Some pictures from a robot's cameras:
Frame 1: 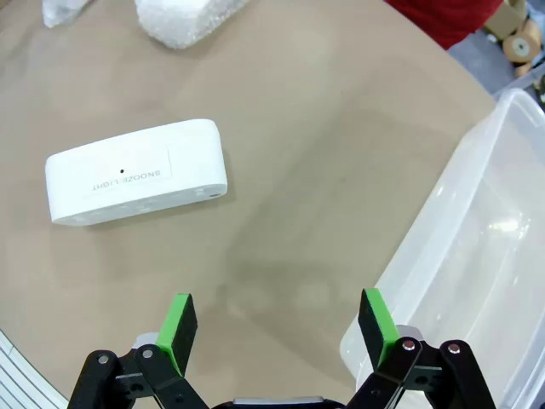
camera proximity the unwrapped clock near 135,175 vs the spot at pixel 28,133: The unwrapped clock near 135,175
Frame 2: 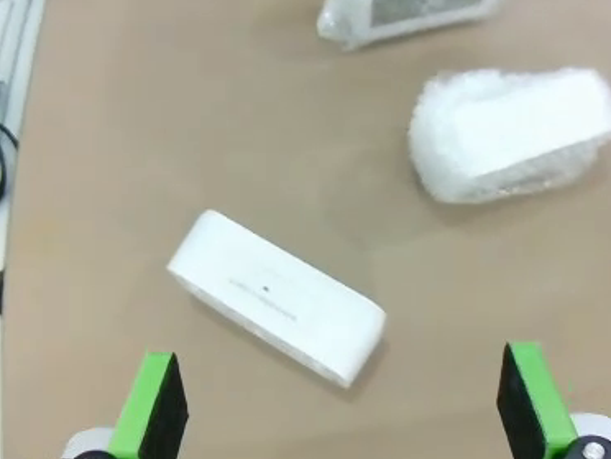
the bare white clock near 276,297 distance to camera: 35.0 cm
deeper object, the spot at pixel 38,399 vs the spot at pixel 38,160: The spot at pixel 38,160
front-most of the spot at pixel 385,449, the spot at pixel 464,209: The spot at pixel 385,449
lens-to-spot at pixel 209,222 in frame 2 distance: 37.4 cm
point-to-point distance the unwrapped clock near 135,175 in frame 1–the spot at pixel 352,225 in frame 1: 19.1 cm
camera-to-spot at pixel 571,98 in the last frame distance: 38.1 cm
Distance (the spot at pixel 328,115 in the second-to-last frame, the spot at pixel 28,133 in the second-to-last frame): 31.3 cm
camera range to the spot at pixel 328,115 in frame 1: 29.3 cm
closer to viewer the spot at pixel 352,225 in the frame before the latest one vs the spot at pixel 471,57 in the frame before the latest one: The spot at pixel 352,225 in the frame before the latest one
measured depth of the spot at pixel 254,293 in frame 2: 35.2 cm
